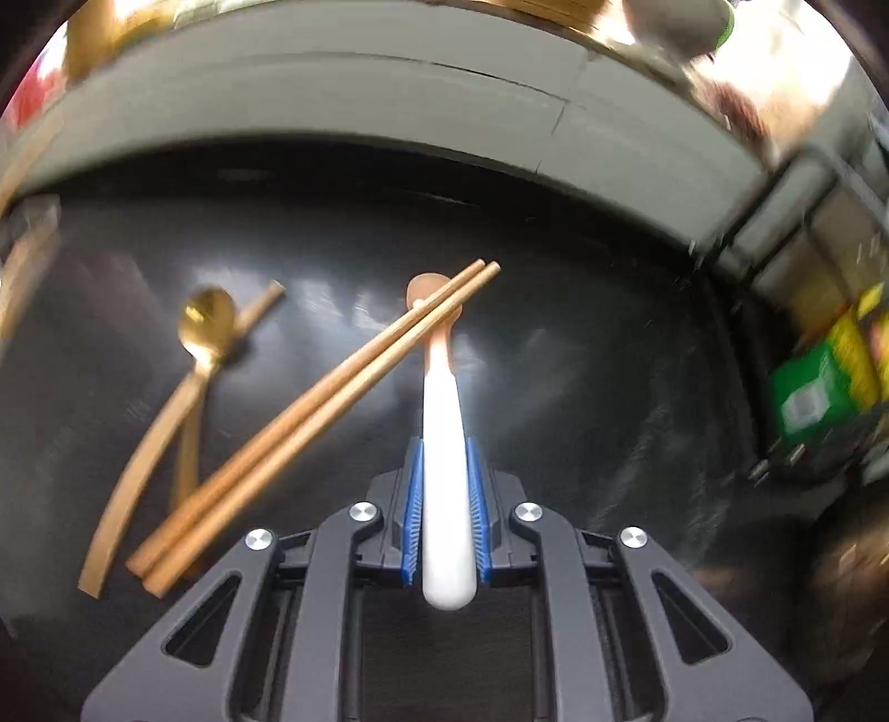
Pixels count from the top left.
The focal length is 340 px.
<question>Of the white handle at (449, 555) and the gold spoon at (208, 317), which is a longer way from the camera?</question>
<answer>the gold spoon</answer>
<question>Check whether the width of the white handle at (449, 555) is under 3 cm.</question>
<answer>yep</answer>
